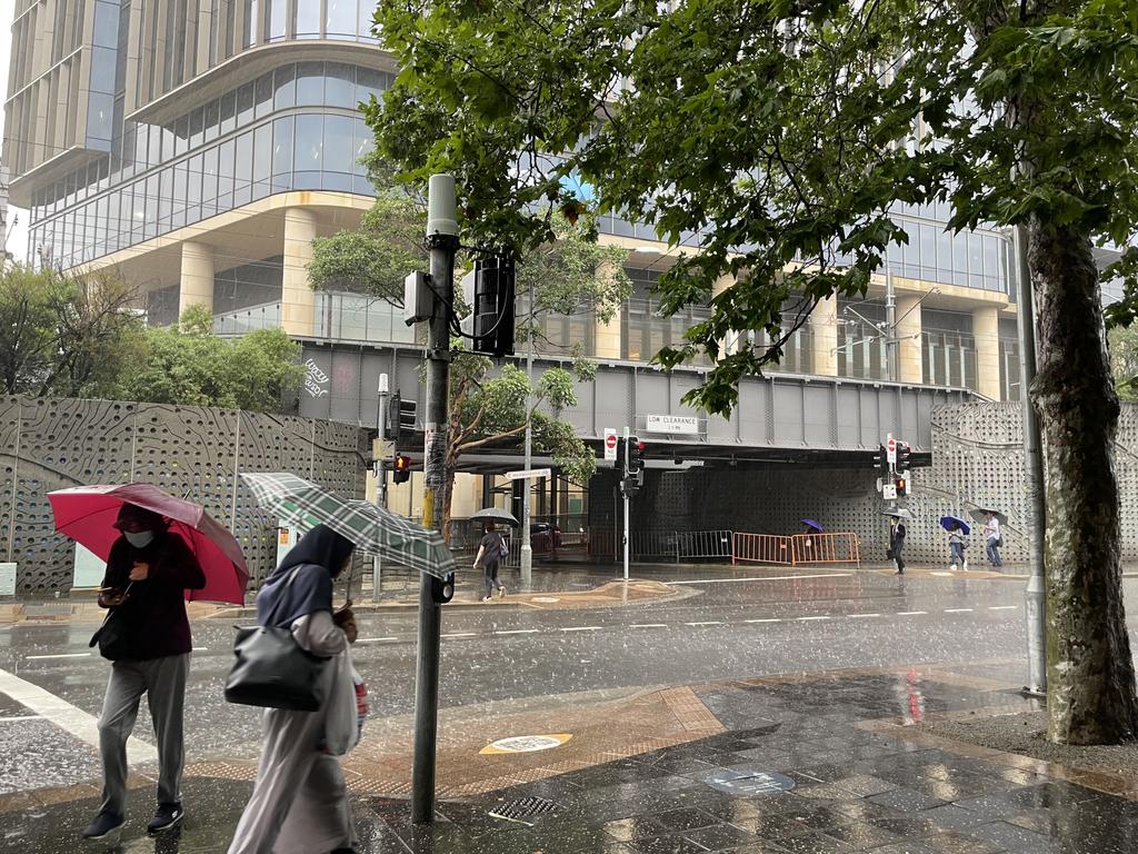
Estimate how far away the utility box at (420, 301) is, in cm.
537.5
